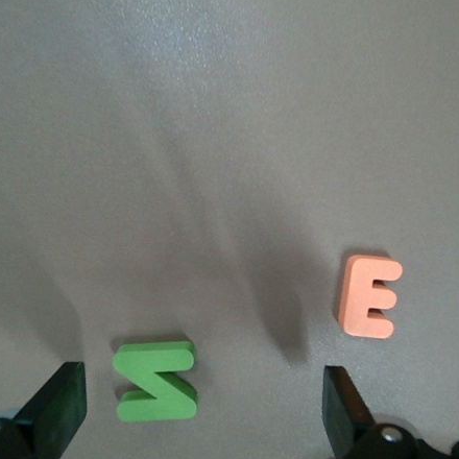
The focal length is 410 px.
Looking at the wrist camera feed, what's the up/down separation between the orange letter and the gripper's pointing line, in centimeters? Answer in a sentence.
Viewed through the wrist-mounted camera, the orange letter is displaced vertically from the gripper's boresight by 2.8cm up.

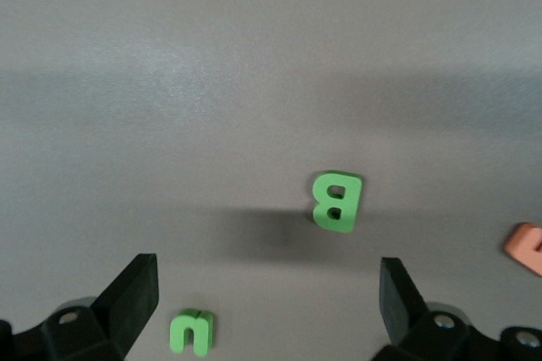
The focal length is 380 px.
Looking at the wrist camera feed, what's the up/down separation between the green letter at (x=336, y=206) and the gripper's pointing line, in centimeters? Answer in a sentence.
Viewed through the wrist-mounted camera, the green letter at (x=336, y=206) is displaced vertically from the gripper's boresight by 1.8cm up.

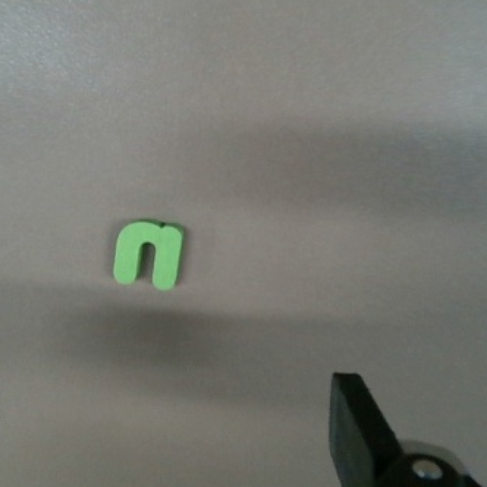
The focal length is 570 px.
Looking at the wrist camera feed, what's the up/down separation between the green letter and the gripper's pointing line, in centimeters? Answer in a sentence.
Viewed through the wrist-mounted camera, the green letter is displaced vertically from the gripper's boresight by 4.0cm up.

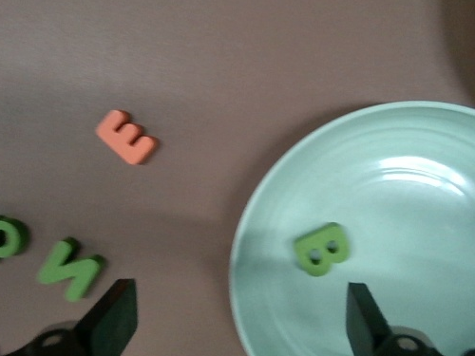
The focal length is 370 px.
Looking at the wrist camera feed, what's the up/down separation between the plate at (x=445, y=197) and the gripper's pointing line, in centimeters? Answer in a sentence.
Viewed through the wrist-mounted camera, the plate at (x=445, y=197) is displaced vertically from the gripper's boresight by 3.6cm up.

